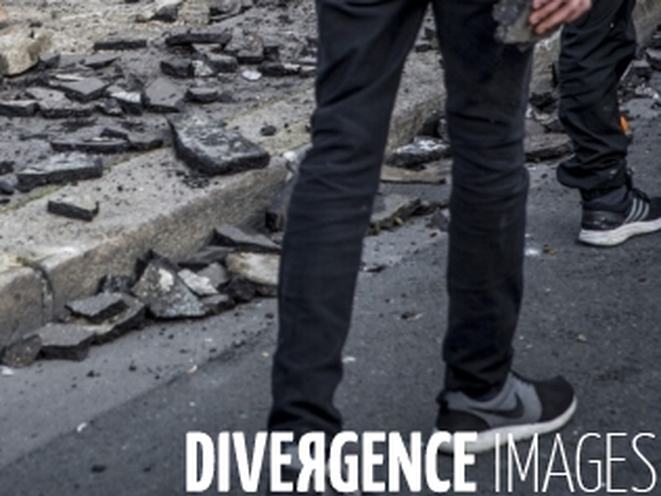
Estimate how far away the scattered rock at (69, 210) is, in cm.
508.6
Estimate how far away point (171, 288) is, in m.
4.820
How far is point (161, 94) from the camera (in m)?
6.357
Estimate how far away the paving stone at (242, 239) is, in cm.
522.9
